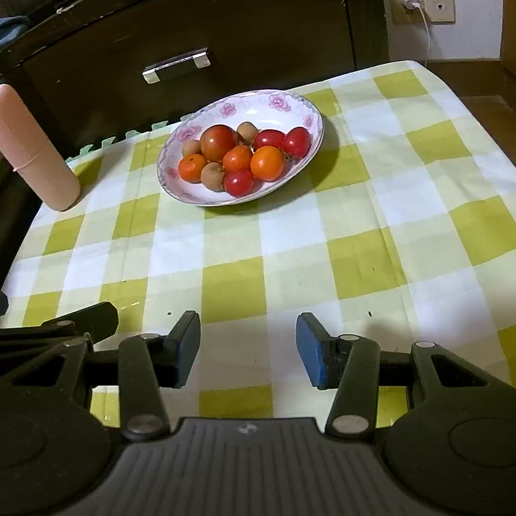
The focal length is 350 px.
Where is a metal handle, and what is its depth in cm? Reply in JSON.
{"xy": [195, 59], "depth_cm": 39.0}
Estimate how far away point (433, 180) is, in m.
0.288
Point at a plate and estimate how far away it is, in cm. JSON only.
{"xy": [281, 111], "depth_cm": 38.7}
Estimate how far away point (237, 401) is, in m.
0.233
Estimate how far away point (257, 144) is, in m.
0.348
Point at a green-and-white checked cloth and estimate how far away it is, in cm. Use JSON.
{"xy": [409, 223], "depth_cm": 27.4}
